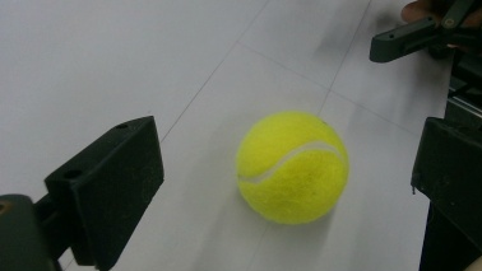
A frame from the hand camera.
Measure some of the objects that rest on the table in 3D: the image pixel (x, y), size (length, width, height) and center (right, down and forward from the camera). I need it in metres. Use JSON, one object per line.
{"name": "yellow tennis ball", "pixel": [292, 167], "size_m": [0.060, 0.053, 0.065], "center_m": [0.025, 0.025, 0.163]}

